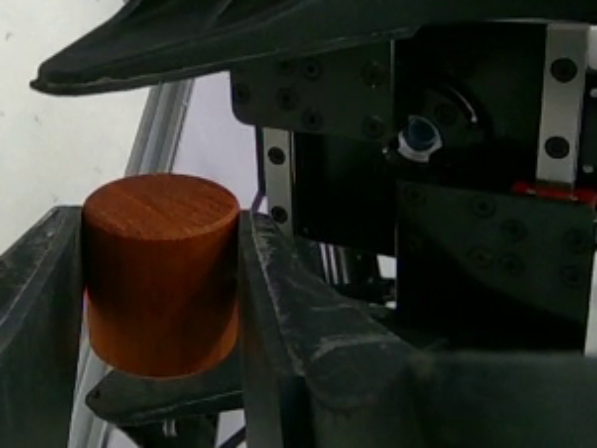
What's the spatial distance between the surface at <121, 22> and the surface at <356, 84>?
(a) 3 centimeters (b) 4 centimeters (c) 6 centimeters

(c) 6 centimeters

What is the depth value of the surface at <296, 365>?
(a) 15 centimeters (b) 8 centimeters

(b) 8 centimeters

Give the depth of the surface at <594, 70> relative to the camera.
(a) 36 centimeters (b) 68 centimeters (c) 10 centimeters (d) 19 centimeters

(d) 19 centimeters

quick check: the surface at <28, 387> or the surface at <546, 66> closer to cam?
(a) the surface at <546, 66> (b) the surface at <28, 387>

(b) the surface at <28, 387>

